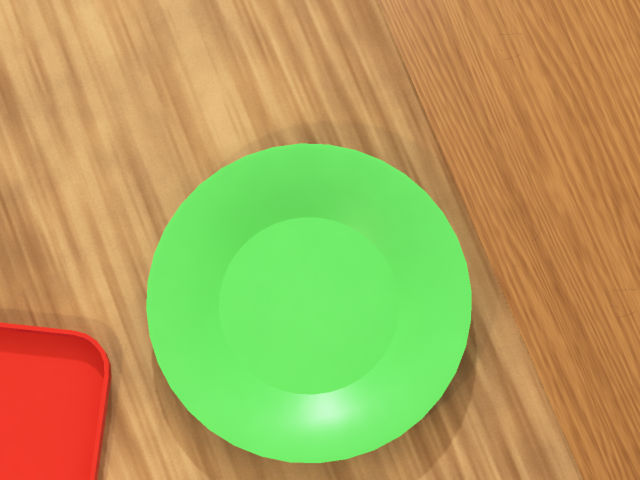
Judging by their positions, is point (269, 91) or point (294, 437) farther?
point (269, 91)

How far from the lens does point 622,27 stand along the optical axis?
181.1cm

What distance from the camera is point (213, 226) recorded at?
0.81 meters

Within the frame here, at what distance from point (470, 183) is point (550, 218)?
0.10m

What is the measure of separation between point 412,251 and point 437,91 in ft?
3.26

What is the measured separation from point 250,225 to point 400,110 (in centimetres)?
10.1

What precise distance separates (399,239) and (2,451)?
0.741 ft

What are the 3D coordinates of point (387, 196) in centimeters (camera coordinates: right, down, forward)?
(3.5, -2.2, 81.8)

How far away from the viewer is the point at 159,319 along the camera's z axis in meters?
0.80

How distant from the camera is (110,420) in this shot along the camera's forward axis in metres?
0.80

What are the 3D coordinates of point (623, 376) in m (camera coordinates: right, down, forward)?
(0.326, 0.147, 1.721)

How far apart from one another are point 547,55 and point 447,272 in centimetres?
103.7

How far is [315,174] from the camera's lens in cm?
82.1

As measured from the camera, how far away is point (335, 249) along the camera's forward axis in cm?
82.1

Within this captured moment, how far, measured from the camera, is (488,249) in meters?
1.75

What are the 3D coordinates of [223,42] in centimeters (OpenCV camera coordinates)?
(-5.1, -10.5, 85.0)

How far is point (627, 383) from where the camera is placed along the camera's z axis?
1.72 meters

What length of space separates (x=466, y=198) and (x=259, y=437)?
100.5cm

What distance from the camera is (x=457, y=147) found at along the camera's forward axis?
5.828ft
